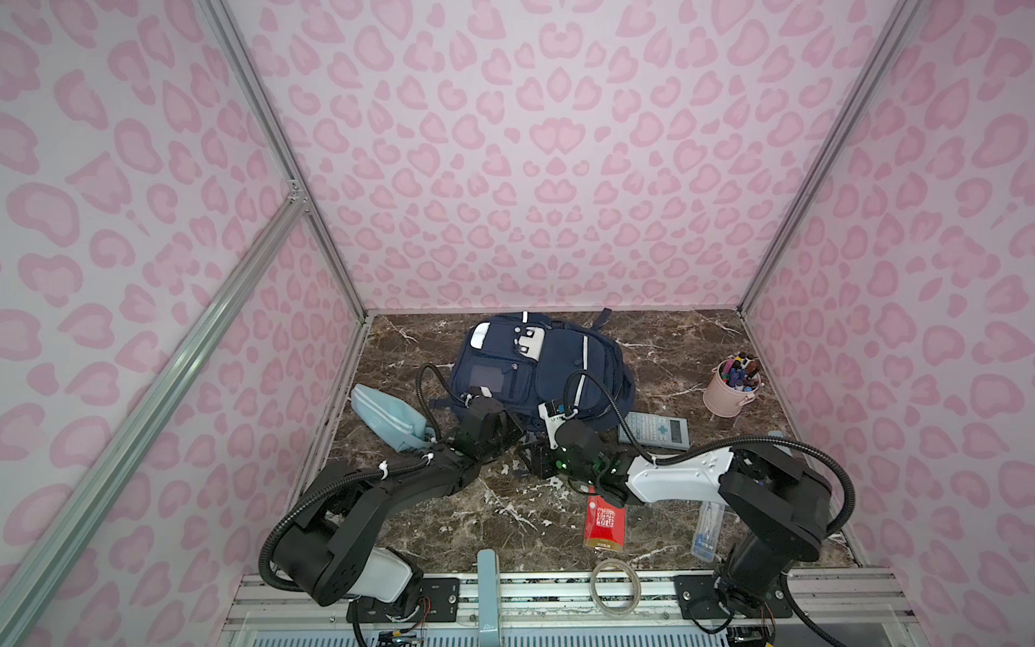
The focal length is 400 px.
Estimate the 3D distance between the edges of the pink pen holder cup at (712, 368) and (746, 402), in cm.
10.6
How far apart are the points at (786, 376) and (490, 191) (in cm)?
92.3
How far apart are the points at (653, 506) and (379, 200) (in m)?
0.957
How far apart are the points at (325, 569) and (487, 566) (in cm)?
37.3
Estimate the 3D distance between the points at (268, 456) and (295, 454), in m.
0.089
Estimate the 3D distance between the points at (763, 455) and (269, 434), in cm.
92.8
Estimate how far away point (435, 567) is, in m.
0.790
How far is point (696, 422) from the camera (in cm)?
98.6
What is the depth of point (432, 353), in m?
1.133
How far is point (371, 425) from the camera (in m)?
0.957
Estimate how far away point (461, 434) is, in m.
0.706
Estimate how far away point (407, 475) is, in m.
0.543
